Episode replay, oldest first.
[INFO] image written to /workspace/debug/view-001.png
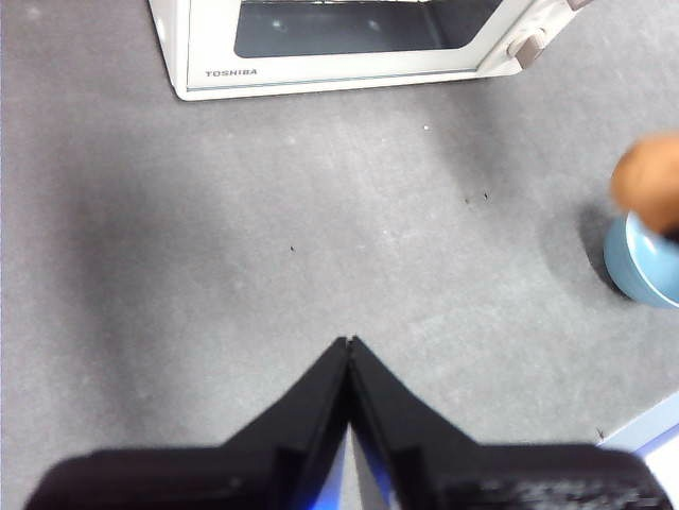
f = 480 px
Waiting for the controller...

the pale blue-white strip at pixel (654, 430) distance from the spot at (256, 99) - 49.7 centimeters
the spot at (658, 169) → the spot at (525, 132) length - 25.0 centimeters
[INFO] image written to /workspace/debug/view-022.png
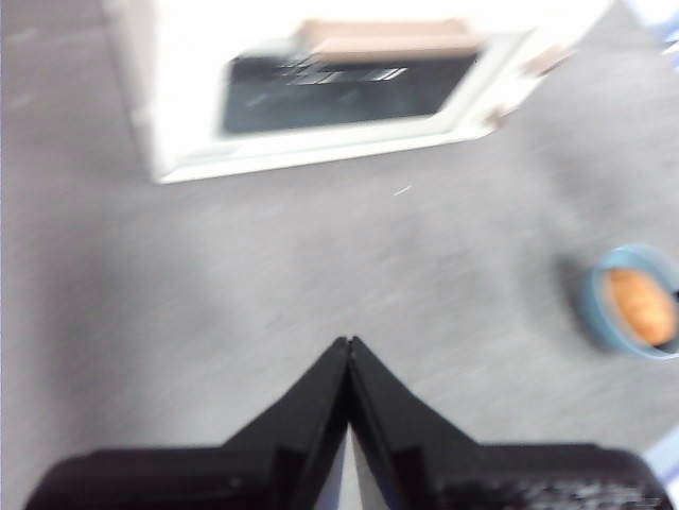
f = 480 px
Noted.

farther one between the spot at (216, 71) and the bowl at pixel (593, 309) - The bowl at pixel (593, 309)
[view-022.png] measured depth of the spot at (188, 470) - 5.4 centimeters
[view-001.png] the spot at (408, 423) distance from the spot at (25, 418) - 32.9 centimeters
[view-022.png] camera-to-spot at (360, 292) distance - 45.0 centimeters
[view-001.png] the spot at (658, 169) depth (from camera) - 30.9 centimeters
